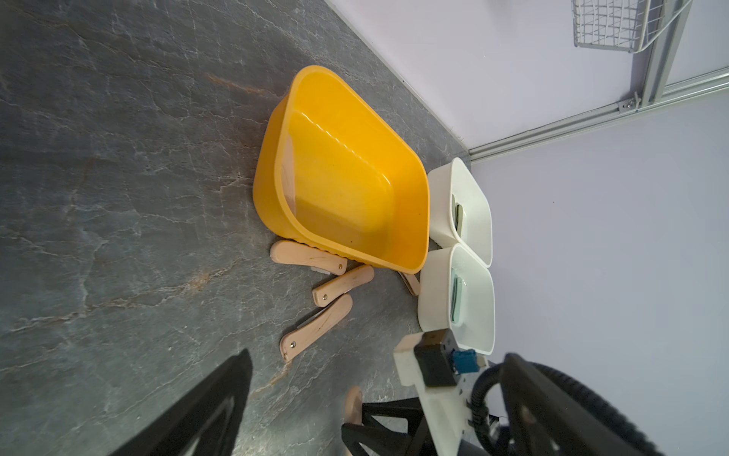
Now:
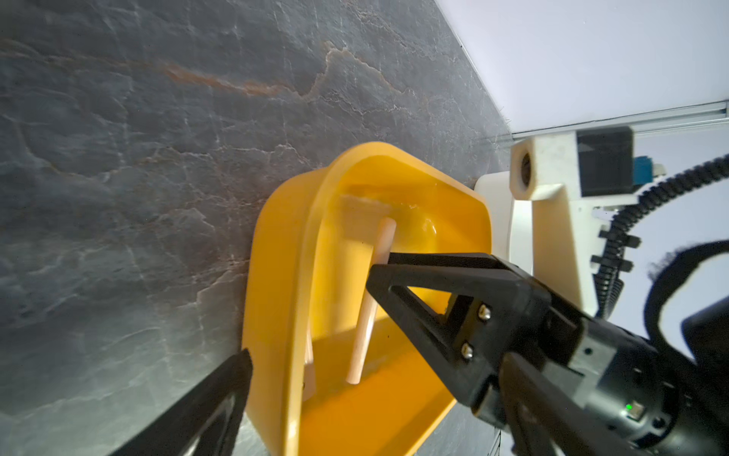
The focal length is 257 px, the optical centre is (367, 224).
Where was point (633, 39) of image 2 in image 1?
[523, 63]
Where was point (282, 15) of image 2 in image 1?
[266, 55]
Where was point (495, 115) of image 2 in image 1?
[442, 130]
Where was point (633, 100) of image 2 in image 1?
[549, 109]
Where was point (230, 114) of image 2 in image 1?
[238, 100]
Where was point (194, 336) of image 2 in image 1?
[218, 209]
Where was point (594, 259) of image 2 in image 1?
moved
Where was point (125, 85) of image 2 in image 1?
[191, 81]
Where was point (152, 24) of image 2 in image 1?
[203, 57]
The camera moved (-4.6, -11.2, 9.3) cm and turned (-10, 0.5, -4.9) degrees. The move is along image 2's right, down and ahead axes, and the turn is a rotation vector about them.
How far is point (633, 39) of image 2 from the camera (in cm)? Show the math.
Match in image 1: (523, 63)
Lens distortion: small, but non-square pixels can throw off triangulation
Depth by eye ≈ 37.1 cm
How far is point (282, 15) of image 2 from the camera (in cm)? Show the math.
Match in image 1: (266, 55)
Lens distortion: small, but non-square pixels can throw off triangulation
Depth by eye ≈ 14.9 cm
